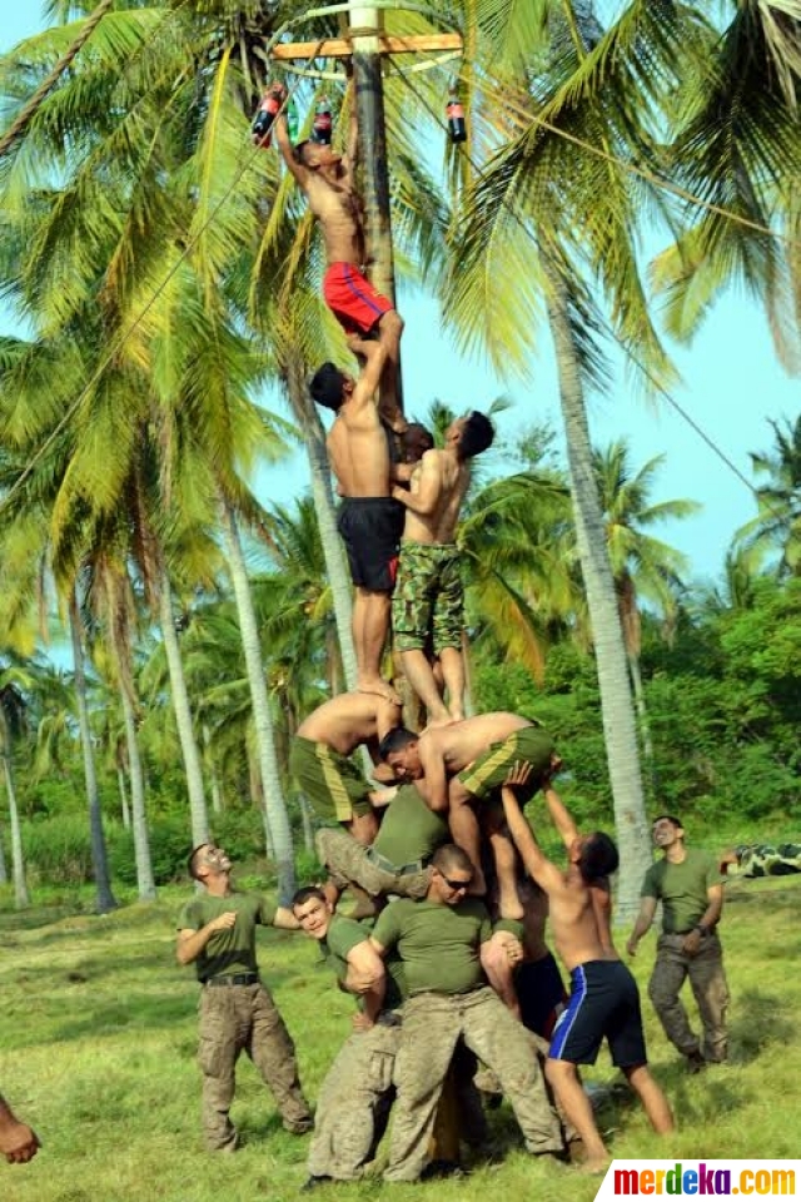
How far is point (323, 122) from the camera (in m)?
10.172
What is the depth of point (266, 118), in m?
9.750
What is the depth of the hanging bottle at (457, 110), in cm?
1003.9
